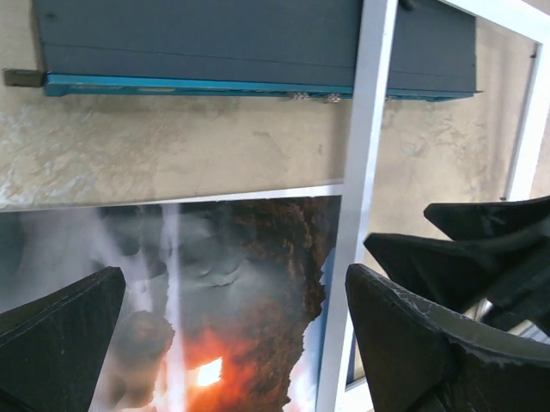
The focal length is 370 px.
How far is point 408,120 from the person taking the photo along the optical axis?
44.4cm

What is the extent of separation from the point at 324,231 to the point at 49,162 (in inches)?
9.77

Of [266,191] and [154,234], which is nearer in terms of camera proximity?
[154,234]

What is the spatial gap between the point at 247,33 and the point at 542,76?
443 millimetres

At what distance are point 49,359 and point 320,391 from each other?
0.356 meters

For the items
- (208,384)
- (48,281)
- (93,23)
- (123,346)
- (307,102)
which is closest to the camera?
(93,23)

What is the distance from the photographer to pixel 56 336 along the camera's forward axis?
92 millimetres

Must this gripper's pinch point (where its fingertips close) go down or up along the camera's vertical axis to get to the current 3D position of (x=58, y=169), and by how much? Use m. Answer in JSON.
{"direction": "up", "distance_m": 0.050}

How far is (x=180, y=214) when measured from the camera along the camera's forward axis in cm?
28.4

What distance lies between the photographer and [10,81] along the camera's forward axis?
0.211 m

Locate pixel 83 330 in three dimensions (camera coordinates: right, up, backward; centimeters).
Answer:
(-5.8, -3.8, -10.7)

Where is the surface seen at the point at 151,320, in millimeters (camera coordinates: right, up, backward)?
(-95, -88, -276)

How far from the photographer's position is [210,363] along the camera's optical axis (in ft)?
1.017

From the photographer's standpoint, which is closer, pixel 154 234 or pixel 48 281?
pixel 48 281

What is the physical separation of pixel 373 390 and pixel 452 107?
467 mm

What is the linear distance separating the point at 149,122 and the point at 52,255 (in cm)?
11.3

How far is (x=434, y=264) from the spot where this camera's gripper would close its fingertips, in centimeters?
14.7

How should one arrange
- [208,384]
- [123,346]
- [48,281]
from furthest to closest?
[208,384] > [123,346] > [48,281]

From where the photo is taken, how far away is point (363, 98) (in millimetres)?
324

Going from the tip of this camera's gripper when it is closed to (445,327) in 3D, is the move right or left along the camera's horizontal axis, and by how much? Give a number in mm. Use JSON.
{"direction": "right", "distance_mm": 54}

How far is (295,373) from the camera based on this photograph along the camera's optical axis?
1.206 ft

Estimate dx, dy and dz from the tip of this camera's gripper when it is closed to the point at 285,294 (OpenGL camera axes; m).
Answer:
(0.026, -0.058, -0.204)

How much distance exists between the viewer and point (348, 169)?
0.344 meters

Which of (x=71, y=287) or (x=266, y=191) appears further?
(x=266, y=191)

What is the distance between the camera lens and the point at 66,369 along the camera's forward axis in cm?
9.7

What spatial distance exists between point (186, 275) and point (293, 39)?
0.658 feet

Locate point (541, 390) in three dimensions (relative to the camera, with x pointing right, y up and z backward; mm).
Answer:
(37, -26, -53)
